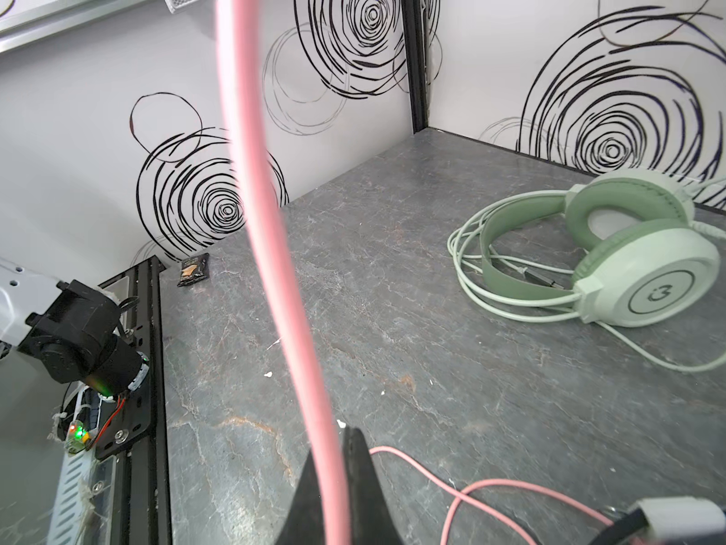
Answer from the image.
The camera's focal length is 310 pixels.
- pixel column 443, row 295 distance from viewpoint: 41 cm
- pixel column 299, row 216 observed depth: 63 cm
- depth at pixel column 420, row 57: 74 cm
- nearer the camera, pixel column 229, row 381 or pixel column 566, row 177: pixel column 229, row 381
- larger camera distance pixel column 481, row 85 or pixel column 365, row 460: pixel column 481, row 85
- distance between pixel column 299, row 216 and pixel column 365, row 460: 59 cm
